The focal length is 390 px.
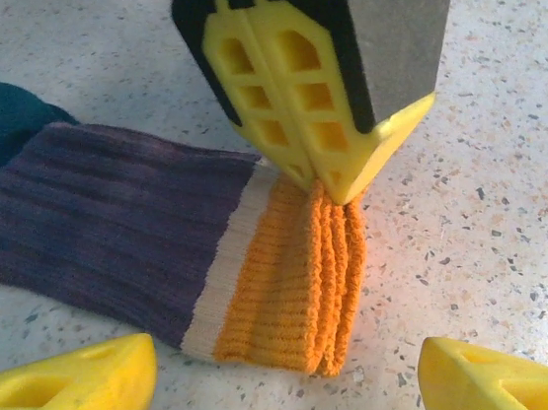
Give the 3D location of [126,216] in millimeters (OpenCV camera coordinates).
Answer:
(-59, 5, 155)

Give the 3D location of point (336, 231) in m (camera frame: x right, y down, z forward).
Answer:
(0.019, 0.008, 0.116)

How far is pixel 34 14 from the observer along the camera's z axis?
0.27 metres

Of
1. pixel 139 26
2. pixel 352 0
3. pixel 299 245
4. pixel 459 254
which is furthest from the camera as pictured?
pixel 139 26

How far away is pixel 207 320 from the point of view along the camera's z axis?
0.13m

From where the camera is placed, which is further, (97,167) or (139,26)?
(139,26)

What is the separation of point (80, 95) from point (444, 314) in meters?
0.21

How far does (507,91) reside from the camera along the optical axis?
176 mm

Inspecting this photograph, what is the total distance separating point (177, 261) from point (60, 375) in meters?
0.07

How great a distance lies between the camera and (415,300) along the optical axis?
13.3 centimetres

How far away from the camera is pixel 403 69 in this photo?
3.56 inches

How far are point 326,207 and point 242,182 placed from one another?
4.7 cm

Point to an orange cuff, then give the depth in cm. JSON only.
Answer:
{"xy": [290, 277], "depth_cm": 11.6}

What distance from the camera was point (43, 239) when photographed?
157 millimetres

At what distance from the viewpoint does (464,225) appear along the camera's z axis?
0.14 m

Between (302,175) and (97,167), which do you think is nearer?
(302,175)

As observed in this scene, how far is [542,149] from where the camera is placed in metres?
0.16

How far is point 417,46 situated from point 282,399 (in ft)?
0.36
